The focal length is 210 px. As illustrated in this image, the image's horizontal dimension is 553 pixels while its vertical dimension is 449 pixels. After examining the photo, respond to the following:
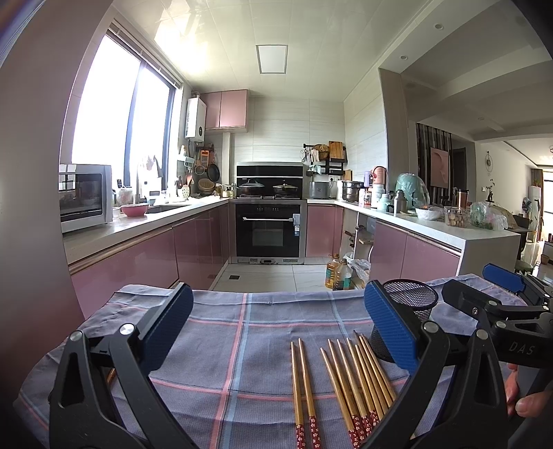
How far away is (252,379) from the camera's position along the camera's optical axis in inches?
8.14

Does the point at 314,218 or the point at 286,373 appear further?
the point at 314,218

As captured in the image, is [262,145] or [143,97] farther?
[262,145]

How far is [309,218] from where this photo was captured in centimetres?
246.5

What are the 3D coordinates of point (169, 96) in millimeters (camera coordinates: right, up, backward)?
(-1290, 1504, -1959)

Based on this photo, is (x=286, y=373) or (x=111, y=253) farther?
(x=111, y=253)

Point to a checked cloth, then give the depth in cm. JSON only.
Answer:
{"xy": [221, 349], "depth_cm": 25.8}

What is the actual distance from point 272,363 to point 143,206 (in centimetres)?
107.7

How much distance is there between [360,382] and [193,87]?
3.07m

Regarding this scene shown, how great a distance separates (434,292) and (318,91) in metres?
2.99

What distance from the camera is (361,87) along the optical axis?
2057 mm

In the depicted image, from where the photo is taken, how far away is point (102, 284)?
0.48 metres

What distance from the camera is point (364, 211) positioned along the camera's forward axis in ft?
5.08

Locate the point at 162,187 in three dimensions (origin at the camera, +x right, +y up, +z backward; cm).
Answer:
(-131.3, 40.0, -213.8)

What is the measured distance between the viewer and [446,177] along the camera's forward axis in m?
2.95

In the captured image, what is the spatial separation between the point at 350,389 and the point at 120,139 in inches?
77.08

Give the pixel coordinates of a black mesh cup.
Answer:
[409,304]

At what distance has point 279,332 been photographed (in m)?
0.31

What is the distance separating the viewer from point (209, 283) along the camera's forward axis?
1.72m
